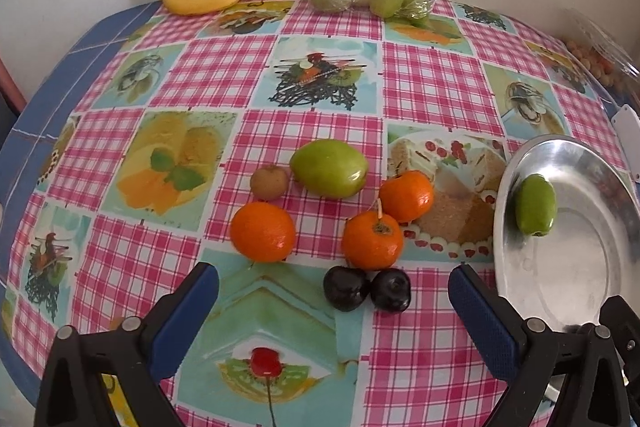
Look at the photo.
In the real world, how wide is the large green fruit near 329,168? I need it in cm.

5.2 centimeters

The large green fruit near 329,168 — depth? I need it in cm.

17.2 centimeters

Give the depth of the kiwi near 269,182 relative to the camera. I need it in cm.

17.9 centimeters

